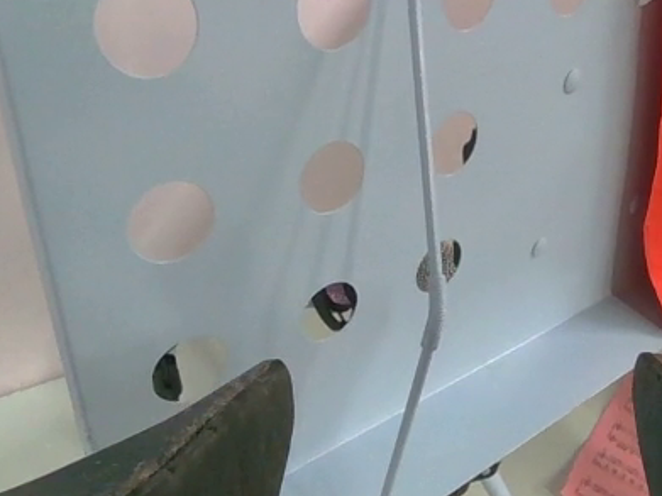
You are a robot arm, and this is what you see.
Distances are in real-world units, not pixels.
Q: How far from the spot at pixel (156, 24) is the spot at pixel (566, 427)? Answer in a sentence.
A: distance from the spot at pixel (566, 427) to the spot at pixel (156, 24) is roughly 77.1 cm
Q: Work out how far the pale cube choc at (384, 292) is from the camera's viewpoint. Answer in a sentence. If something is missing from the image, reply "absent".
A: absent
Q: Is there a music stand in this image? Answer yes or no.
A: yes
